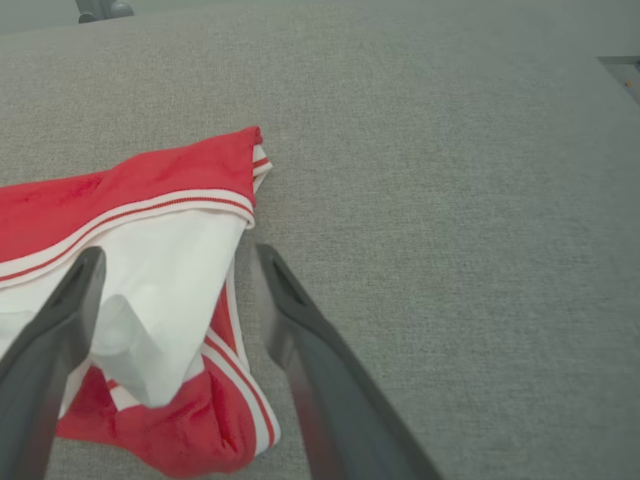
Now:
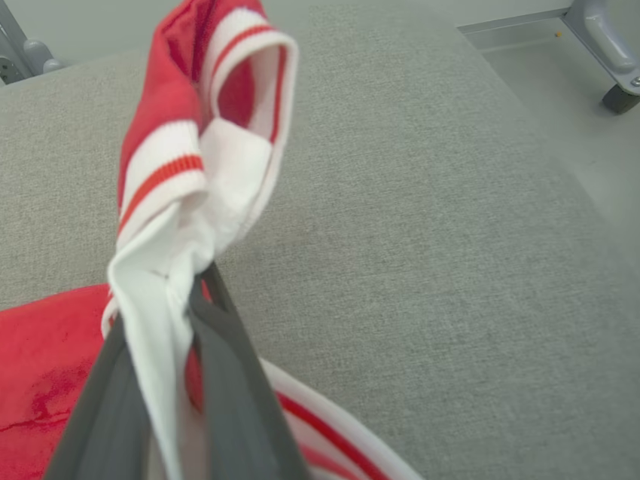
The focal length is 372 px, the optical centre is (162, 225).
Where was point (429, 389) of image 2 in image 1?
[564, 298]
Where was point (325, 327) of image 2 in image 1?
[456, 232]
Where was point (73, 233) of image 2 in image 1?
[189, 129]
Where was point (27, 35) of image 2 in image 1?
out of view
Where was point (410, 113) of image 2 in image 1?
[535, 70]
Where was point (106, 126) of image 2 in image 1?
[223, 48]
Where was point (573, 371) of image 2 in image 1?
out of view
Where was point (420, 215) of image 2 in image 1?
[549, 151]
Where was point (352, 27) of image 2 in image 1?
out of view
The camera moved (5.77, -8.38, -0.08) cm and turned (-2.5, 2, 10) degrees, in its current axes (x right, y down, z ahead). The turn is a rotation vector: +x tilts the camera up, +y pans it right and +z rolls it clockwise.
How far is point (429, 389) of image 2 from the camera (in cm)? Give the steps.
Same point in image 1: (564, 298)
Lens distortion: too large to triangulate
Depth ≈ 17.3 cm
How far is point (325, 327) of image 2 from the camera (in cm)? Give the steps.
Same point in image 1: (456, 232)
Lens distortion: small
Corrected for the turn = (456, 232) rotated by (2.5, -2, -10) degrees = (432, 167)
Disparity in y = 167 − 327 = -160 px
Pixels from centre = 167 − 225 = -58 px
Depth = (focal length × move down − pixels from centre × move ahead) / disparity = (372 × (-8.38) − (-58) × (-0.08)) / (-160) = (-3117.36 − 4.64) / (-160) = -3122 / (-160) = 19.5 cm
